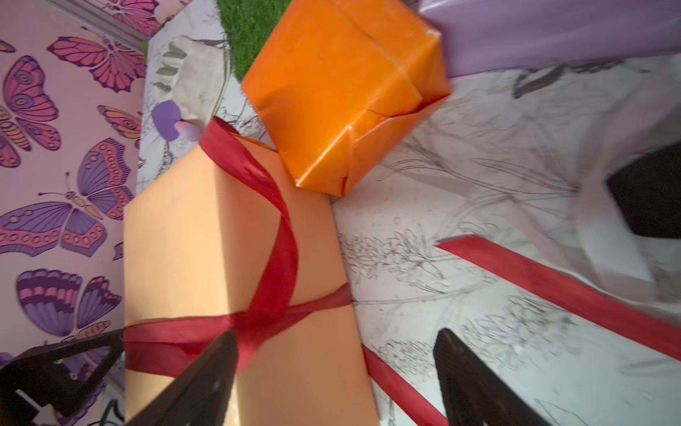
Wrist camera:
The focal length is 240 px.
- Which is the closer of the two, point (175, 252) or point (105, 402)?
- Point (175, 252)
- Depth of point (456, 86) from the viewer in inches?
- Around 8.1 inches
- How much farther into the scene does point (130, 147) lie than point (405, 393) in inches?
- Around 16.3 inches
- Would you say point (568, 183) lies more than 10 inches from where the camera is? Return a boolean.
- False
- Find the depth of point (236, 115). Report lengths in inches.
- Around 14.6 inches
